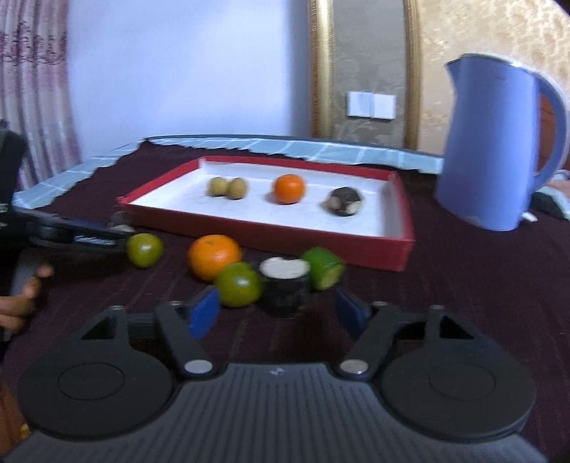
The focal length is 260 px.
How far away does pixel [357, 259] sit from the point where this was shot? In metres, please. 0.219 m
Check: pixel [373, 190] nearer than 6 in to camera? no
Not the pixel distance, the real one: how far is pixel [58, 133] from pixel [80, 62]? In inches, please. 15.9 in
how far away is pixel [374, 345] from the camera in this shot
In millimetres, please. 66 mm
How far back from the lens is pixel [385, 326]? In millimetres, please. 76 mm
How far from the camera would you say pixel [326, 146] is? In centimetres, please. 60.8 cm
